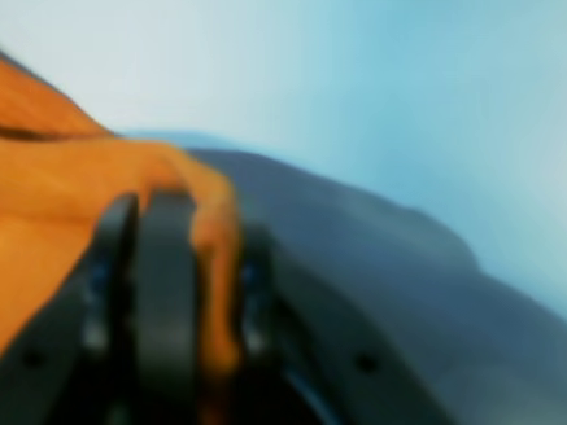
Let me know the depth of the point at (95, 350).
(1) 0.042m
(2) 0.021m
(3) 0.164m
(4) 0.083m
4

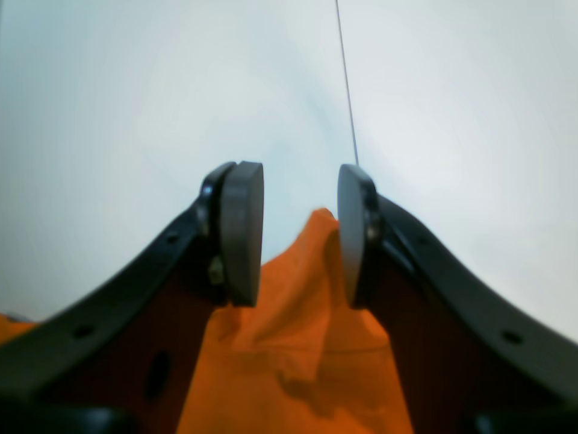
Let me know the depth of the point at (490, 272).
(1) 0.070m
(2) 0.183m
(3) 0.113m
2

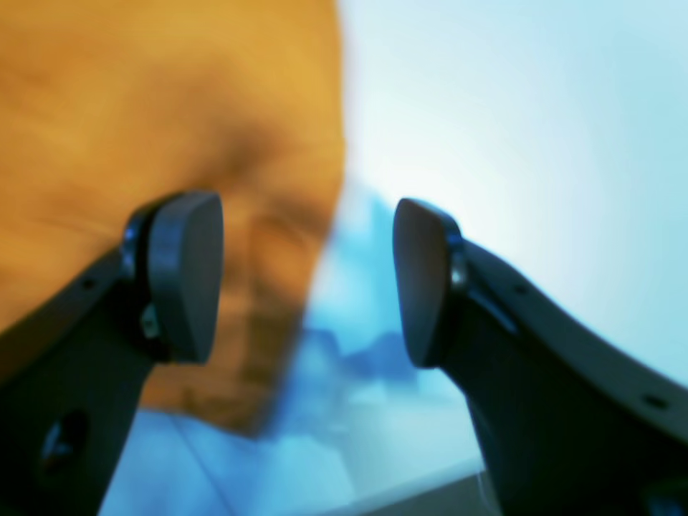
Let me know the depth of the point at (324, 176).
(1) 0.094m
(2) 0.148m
2

